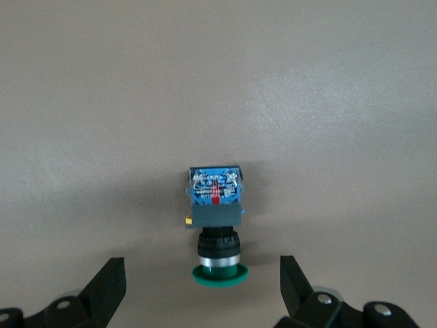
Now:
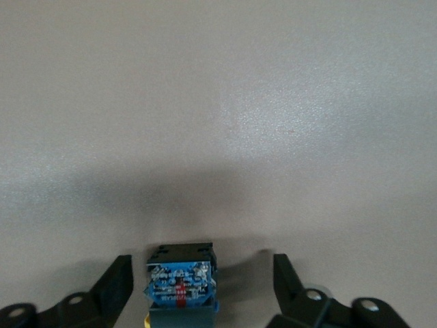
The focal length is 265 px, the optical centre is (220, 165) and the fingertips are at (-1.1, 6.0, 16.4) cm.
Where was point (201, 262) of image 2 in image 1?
[231, 169]
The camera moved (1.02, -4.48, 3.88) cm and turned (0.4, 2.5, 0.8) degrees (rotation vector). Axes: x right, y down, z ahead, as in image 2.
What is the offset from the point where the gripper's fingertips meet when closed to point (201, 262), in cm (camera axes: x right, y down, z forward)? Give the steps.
Match in image 1: (231, 169)
Lens distortion: small
Without the rotation = (231, 169) rotated by (-0.4, -2.5, -0.8) degrees = (219, 171)
Shift in y = 171 - 262 = -91 px
Pixels from centre = 171 - 165 = 6 px
Depth = (focal length × move down - pixels from centre × move ahead) / shift = (265 × (-4.48) - 6 × 3.88) / (-91) = (-1187.2 - 23.28) / (-91) = -1210.48 / (-91) = 13.3 cm
Right of the camera = (x - centre x) × depth / focal length = (201 - 220) × 13.3 / 265 = -1.0 cm
Down from the camera = (y - centre y) × depth / focal length = (262 - 165) × 13.3 / 265 = 4.9 cm
From the fingertips = (right, down, depth) - fingertips = (-1.0, 4.9, 13.3) - (-1.1, 6.0, 16.4) = (0.1, -1.1, -3.1) cm
Would the fingertips close on that exact spot? maybe
